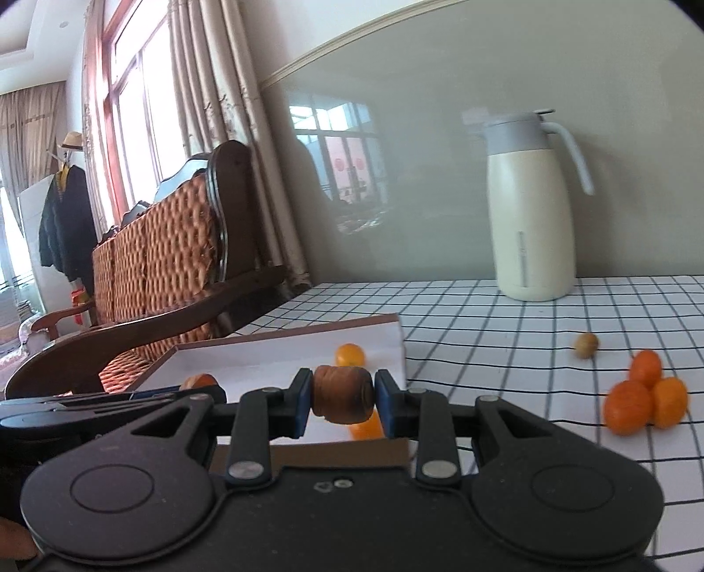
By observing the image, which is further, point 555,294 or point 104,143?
point 104,143

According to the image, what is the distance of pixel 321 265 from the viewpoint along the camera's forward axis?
31.79 inches

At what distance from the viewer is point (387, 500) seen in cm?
5.0

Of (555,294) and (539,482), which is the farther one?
(555,294)

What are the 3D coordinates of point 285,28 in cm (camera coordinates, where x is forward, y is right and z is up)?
(62.9, -15.5, 70.5)

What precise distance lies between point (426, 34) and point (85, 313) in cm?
247.0

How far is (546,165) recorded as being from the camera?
0.357 metres

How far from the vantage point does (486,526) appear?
0.133 ft

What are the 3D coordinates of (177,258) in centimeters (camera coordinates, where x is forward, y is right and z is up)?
(79.9, -45.0, 11.0)

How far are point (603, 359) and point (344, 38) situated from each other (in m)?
0.743

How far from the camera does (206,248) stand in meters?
0.711

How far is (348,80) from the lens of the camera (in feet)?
1.936

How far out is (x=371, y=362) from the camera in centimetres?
37.1

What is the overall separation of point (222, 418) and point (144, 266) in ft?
3.748

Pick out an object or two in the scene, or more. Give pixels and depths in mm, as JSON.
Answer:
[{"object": "darker brown roll", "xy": [341, 387], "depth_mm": 124}, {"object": "orange fruit", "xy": [350, 354], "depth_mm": 352}, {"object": "checked tablecloth", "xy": [506, 335], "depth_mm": 360}, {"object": "small tan fruit", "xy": [585, 346], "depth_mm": 259}, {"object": "woven cushion", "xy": [176, 247], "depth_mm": 799}, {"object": "grey lid", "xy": [515, 135], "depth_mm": 360}]

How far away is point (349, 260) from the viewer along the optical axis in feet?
2.476

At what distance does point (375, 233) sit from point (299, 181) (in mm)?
238

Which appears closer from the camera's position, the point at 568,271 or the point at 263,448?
the point at 263,448
